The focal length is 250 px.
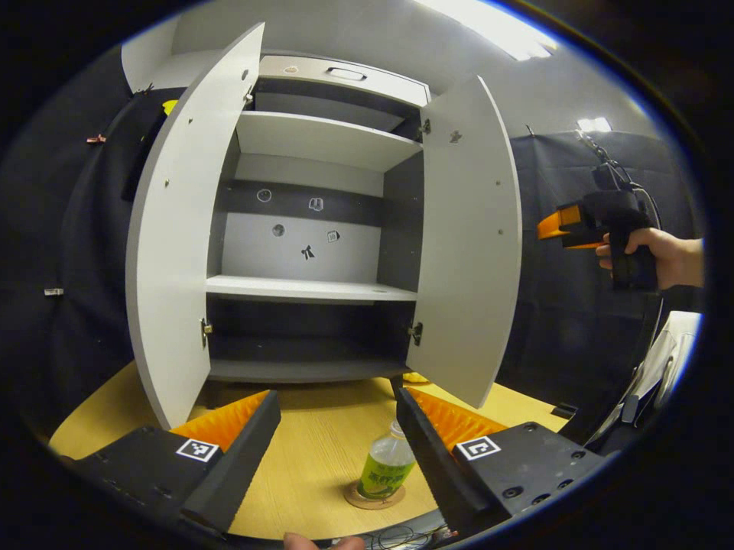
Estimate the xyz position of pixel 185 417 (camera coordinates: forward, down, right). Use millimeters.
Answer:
(220, 237, -252)

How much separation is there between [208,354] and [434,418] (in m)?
0.47

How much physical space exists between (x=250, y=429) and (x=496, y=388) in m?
0.78

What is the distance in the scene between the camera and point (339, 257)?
2.555 ft

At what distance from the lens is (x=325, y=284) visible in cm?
64.8

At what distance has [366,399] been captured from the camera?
0.58 meters

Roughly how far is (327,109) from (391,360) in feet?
2.83

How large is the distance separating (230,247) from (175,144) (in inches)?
20.34

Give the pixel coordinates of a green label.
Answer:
[384,472]

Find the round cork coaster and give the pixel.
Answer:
(353,497)

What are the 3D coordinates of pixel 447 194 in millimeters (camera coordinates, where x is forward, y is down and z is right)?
(490, -198, 181)

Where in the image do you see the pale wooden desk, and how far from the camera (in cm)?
(314, 458), 32.6 cm

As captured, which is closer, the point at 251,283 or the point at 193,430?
the point at 193,430

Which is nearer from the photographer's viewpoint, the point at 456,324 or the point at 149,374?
the point at 149,374

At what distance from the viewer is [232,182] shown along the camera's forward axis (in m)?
0.59

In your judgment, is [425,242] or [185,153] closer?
[185,153]

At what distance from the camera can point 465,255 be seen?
442 millimetres

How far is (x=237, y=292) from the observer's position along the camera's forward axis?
0.41m

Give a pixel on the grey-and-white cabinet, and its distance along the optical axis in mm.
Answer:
[314,229], 738 mm

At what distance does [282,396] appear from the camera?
1.750ft

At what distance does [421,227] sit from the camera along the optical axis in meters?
0.60
